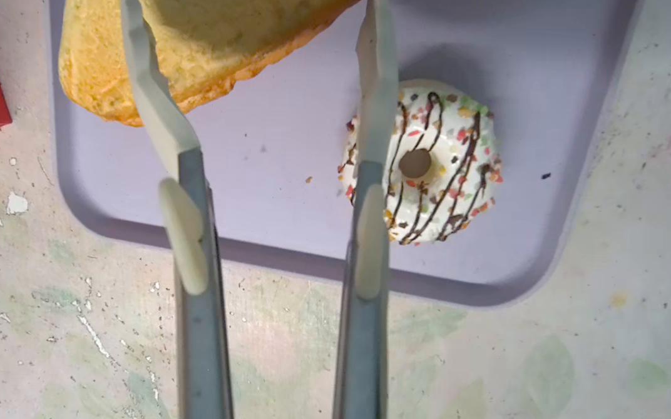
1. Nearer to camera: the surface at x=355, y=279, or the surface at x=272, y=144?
The surface at x=355, y=279.
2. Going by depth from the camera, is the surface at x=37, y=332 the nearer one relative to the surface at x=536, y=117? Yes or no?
No.
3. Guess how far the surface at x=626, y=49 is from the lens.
201mm.
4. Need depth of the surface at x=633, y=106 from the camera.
219mm.
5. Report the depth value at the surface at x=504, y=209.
228mm.
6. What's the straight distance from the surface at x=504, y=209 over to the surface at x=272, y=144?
121mm.
